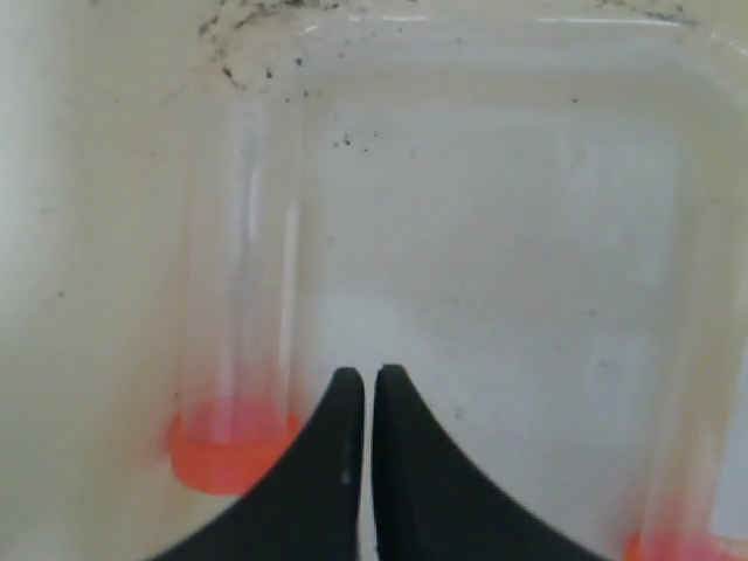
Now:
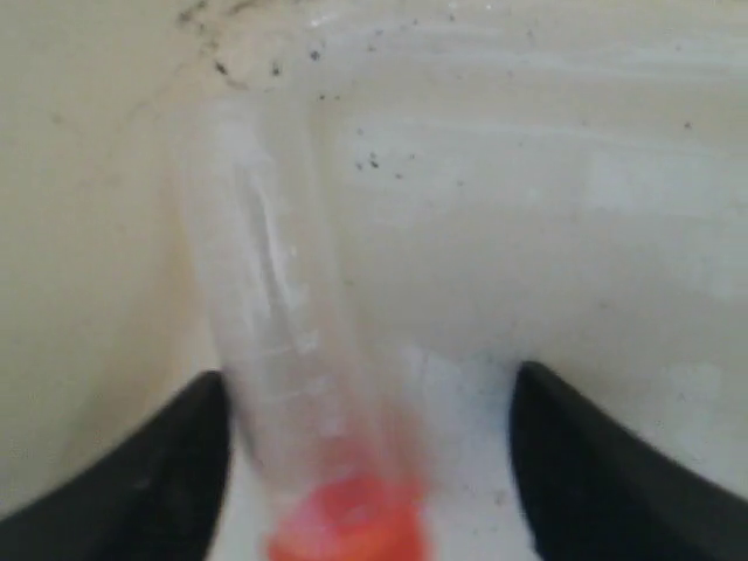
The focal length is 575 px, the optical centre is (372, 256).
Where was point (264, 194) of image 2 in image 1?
[262, 170]
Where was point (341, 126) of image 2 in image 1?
[321, 114]
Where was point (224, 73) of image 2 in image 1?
[230, 76]
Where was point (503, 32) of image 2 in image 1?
[438, 37]
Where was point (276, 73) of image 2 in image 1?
[269, 76]
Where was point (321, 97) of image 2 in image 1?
[305, 93]
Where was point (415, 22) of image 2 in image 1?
[373, 33]
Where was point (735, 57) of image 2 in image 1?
[608, 47]
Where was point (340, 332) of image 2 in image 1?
[325, 281]
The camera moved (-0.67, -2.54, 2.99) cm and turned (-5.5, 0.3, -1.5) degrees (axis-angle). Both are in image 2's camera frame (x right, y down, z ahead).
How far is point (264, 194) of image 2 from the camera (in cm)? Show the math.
Match in image 1: (262, 170)
Lens distortion: small
With the camera's turn undone = (262, 170) rotated by (5.5, -0.3, 1.5) degrees = (260, 109)
Shift in y = 109 - 194 = -85 px
Pixels from centre = 109 - 256 = -147 px
Depth = (focal length * move down - pixels from centre * move ahead) / shift = (575 * (-2.54) - (-147) * 2.99) / (-85) = (-1460.5 - (-439.53)) / (-85) = -1020.97 / (-85) = 12.0 cm
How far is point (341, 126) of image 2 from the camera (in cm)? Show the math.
Match in image 1: (321, 114)
Lens distortion: small
With the camera's turn undone = (321, 114) rotated by (5.5, -0.3, 1.5) degrees = (321, 52)
Shift in y = 52 - 126 = -74 px
Pixels from centre = 52 - 256 = -204 px
Depth = (focal length * move down - pixels from centre * move ahead) / shift = (575 * (-2.54) - (-204) * 2.99) / (-74) = (-1460.5 - (-609.96)) / (-74) = -850.54 / (-74) = 11.5 cm
